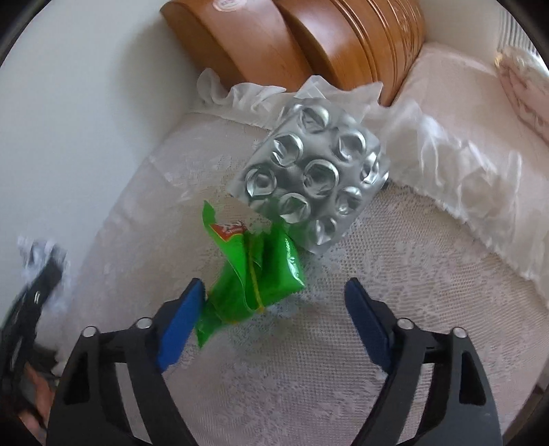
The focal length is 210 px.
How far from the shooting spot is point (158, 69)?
233 millimetres

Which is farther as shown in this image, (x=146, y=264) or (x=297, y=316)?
(x=146, y=264)

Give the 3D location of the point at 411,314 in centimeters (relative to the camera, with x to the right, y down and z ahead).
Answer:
(8.6, 5.5, 10.3)

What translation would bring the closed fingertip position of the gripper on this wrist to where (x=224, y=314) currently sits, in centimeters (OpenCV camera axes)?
(-2.9, 1.3, -2.0)

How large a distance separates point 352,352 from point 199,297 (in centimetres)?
9.7

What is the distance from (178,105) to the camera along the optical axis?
11.74 inches

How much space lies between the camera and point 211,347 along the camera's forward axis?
13.7 centimetres

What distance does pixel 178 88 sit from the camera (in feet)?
0.916

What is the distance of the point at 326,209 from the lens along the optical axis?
0.109 meters

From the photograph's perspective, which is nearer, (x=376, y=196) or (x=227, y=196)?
(x=376, y=196)

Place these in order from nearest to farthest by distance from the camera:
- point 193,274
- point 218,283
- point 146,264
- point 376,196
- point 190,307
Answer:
point 190,307
point 218,283
point 376,196
point 193,274
point 146,264

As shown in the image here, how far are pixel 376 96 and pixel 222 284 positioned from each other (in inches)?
8.39

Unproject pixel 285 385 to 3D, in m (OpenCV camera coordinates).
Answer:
(0.008, 0.105, 0.111)

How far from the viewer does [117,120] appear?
0.233 m

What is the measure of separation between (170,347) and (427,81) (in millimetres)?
1039

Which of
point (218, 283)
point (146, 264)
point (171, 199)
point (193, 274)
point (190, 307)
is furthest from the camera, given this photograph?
point (171, 199)

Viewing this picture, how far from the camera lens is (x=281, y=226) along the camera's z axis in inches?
4.59

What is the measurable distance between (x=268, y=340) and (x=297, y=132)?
0.128 metres

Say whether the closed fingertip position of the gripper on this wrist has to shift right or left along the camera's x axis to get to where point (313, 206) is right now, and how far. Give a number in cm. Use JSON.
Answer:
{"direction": "right", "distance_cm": 1.9}

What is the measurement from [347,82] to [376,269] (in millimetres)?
370

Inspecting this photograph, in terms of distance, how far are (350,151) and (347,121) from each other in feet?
0.052

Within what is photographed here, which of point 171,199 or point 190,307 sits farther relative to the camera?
point 171,199

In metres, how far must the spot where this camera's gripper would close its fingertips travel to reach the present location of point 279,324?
0.029

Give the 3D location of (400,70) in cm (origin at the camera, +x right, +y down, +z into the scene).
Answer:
(44.5, -54.4, 49.0)

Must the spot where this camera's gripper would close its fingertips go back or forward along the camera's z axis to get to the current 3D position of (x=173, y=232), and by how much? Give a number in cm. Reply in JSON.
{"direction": "forward", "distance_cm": 6.8}

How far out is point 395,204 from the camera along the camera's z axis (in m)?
0.133

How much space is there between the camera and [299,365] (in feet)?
0.374
